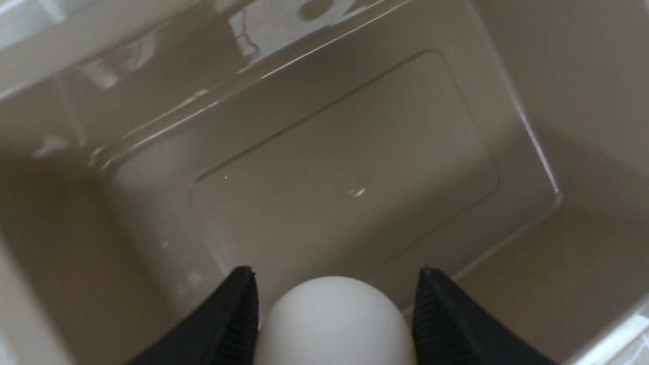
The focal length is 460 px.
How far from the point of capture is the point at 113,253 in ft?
0.709

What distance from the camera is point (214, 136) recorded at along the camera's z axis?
0.253 meters

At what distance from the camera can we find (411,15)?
0.923 feet

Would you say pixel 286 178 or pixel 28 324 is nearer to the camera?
pixel 28 324

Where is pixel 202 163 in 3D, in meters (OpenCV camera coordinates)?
(-0.068, -0.013, 0.253)

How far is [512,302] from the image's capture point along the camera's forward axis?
0.256 m

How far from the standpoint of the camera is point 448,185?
292 mm

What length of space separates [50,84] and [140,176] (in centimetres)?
8.7

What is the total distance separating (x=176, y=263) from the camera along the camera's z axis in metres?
0.251

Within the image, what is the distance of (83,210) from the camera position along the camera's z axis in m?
0.209

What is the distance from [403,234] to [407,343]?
0.583 feet

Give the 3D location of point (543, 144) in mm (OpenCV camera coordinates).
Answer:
(143, -29, 302)

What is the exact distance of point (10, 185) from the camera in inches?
6.61

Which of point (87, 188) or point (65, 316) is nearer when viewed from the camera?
point (65, 316)

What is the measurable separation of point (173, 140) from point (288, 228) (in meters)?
0.080

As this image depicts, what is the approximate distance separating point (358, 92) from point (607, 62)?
5.28 inches

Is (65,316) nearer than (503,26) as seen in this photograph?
Yes
